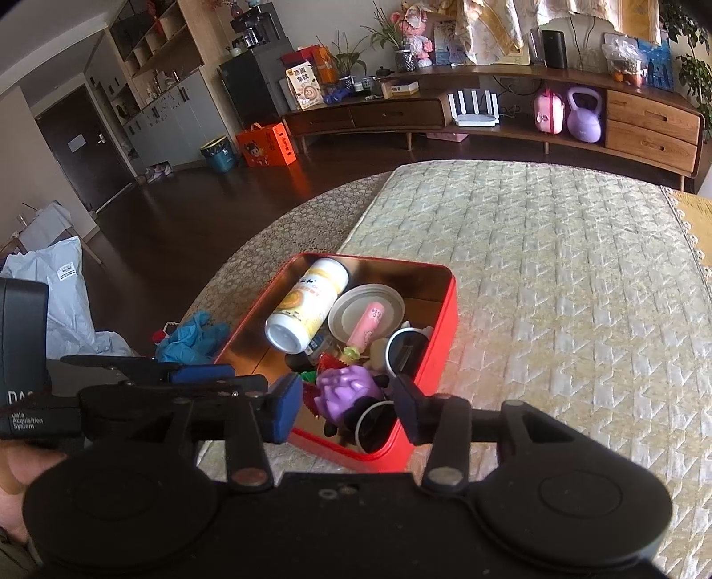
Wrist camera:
Q1. The round white-lidded jar width? A rough figure will do.
A1. 43 mm

Q2. Estimate how far the pink tube at pixel (362, 334) lies from the round white-lidded jar at pixel (300, 314) in the physical scene. A rough figure will do.
A2. 58 mm

Q3. What's the depth to the red tin box at pixel (426, 286)? A rough figure will do.
A3. 318 mm

